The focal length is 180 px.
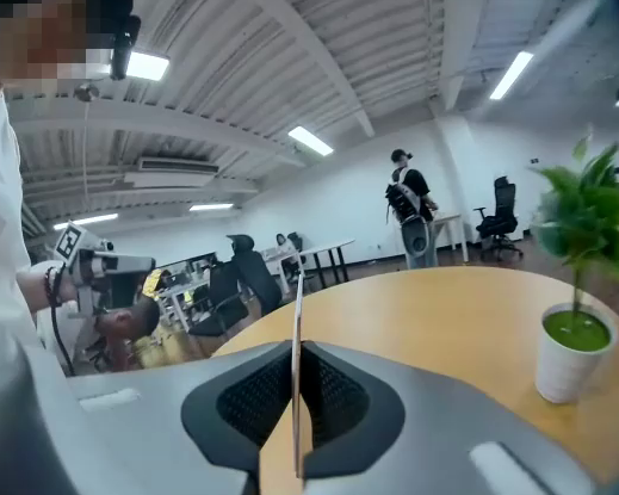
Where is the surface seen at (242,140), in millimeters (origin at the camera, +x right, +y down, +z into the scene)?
(-1173, -1933, 2823)

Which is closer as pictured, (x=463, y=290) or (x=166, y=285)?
(x=463, y=290)

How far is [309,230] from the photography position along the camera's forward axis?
16.259ft

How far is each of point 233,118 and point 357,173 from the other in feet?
9.555

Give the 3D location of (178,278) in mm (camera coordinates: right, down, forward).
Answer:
(-2881, 668, 3347)

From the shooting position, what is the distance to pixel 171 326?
3.331 meters

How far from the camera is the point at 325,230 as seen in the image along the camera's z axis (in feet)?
15.595

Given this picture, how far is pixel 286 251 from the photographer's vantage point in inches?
178.25

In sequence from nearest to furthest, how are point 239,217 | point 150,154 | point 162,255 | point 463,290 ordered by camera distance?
point 463,290 < point 150,154 < point 162,255 < point 239,217

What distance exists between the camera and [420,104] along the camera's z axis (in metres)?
3.069

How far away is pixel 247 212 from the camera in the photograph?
5951mm

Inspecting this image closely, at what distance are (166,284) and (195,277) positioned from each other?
907mm

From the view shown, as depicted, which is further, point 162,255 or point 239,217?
point 239,217

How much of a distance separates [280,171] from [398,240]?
3.755m

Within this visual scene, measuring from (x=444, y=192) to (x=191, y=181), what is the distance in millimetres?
5345

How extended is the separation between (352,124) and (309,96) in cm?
158.0

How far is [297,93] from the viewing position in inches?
91.24

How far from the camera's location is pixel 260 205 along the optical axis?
220.60 inches

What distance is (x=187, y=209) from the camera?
189.08 inches

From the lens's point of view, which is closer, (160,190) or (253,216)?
(160,190)

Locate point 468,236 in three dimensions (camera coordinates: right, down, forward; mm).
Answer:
(3383, -255, 3139)

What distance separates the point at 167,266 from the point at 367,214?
5.761 metres

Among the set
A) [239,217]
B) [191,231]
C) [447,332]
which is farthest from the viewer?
[239,217]
